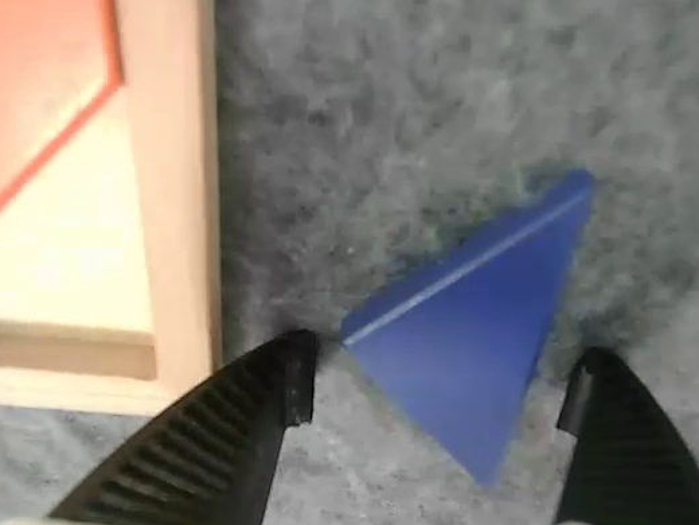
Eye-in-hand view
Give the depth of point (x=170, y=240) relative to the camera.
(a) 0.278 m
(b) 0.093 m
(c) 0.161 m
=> b
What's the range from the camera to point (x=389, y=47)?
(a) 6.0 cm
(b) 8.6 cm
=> b
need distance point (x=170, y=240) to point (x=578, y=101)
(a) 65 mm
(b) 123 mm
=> a
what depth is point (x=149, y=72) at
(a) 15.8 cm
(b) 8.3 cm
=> b
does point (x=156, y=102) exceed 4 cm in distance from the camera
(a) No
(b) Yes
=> b
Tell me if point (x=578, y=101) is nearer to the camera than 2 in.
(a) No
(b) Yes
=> a
